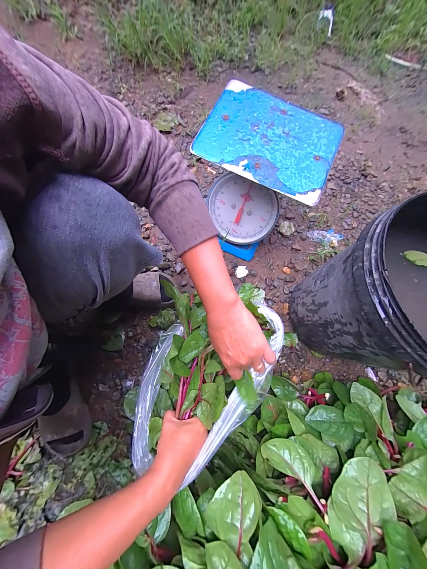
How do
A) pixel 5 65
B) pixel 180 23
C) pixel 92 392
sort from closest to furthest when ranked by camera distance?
pixel 5 65 → pixel 92 392 → pixel 180 23

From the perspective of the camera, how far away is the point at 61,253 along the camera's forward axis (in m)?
0.182

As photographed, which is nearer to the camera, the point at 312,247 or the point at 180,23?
the point at 312,247

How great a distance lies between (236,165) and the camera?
409 mm

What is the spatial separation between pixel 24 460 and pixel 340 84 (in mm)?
1745

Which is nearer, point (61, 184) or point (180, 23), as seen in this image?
point (61, 184)

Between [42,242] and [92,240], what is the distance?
0.040 m

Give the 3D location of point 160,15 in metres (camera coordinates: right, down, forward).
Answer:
(-0.256, -1.296, 0.913)

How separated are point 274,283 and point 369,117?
0.879 metres

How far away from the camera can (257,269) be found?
2.142 ft

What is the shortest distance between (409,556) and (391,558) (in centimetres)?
2.5

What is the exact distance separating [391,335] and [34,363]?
0.516 m

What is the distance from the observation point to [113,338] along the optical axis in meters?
0.574

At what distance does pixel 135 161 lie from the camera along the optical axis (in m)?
0.210

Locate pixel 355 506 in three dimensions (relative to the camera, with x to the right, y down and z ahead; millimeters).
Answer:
(240, 373, 319)

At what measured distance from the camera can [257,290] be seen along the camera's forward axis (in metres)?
0.632

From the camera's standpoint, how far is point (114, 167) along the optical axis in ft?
0.668

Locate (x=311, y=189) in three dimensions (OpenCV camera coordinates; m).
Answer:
(0.210, -0.203, 0.406)

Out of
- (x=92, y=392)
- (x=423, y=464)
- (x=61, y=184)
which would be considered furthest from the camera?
(x=92, y=392)

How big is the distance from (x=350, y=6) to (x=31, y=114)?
148.8 centimetres

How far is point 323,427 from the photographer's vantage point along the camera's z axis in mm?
432

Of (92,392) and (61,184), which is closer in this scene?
(61,184)

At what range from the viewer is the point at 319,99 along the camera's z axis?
813 mm
